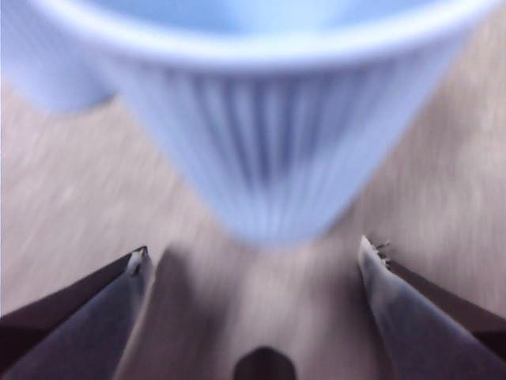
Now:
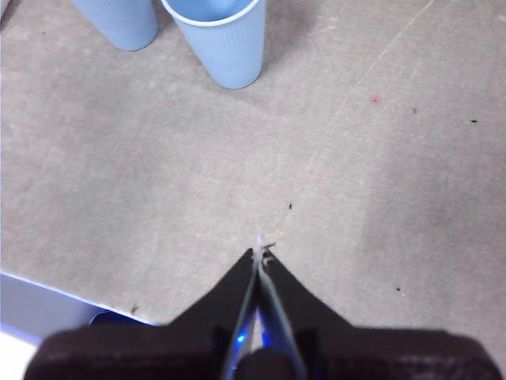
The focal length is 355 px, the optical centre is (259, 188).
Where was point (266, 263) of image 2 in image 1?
on the gripper
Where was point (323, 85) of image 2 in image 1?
out of view
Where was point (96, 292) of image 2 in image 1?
out of view
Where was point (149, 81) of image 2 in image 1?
[65, 184]
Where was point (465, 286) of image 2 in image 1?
out of view
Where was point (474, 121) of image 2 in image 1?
out of view
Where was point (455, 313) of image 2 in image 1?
out of view
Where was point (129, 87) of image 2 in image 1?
[15, 190]
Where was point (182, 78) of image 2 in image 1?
[142, 193]
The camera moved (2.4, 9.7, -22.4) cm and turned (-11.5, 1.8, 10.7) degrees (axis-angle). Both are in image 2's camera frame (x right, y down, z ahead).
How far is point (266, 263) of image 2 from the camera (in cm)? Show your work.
Match in image 1: it moves with the camera, so can't triangulate
Depth by eye ≈ 11.6 cm
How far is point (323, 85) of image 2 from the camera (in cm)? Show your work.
Match in image 1: out of view, so can't triangulate
Depth by eye ≈ 35.5 cm
